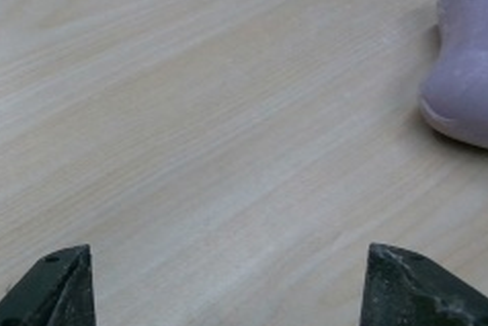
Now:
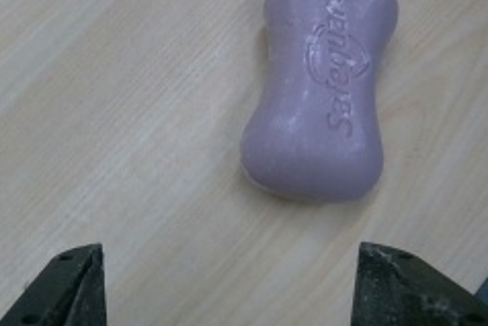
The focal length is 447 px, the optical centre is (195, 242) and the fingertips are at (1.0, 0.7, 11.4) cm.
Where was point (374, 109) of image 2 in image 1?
out of view
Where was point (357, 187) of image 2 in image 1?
out of view
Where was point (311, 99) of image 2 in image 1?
out of view
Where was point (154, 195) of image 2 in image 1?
[321, 127]
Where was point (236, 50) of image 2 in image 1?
[405, 39]
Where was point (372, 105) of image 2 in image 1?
out of view
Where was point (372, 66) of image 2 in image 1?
out of view
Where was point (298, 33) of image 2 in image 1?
[482, 3]
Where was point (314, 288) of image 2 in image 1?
[487, 233]
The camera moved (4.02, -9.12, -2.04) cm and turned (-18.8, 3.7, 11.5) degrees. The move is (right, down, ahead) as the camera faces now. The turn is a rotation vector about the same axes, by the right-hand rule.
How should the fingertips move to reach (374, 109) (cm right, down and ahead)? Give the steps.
Same point in image 1: out of view, so can't triangulate
Depth ≈ 15.7 cm
Right of the camera = (x − centre x) × depth / focal length = (374 − 195) × 15.7 / 447 = 6.3 cm
Down from the camera = (y − centre y) × depth / focal length = (109 − 242) × 15.7 / 447 = -4.7 cm
Offset = (right, down, depth) − fingertips = (6.3, -4.7, 15.7) − (1.0, 0.7, 11.4) = (5.3, -5.4, 4.3) cm
Would the fingertips close on that exact spot? no
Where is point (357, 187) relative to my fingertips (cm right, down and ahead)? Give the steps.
Same point in image 1: out of view, so can't triangulate
Depth ≈ 15.3 cm
Right of the camera = (x − centre x) × depth / focal length = (357 − 195) × 15.3 / 447 = 5.5 cm
Down from the camera = (y − centre y) × depth / focal length = (187 − 242) × 15.3 / 447 = -1.9 cm
Offset = (right, down, depth) − fingertips = (5.5, -1.9, 15.3) − (1.0, 0.7, 11.4) = (4.5, -2.6, 3.9) cm
Would the fingertips close on that exact spot? no
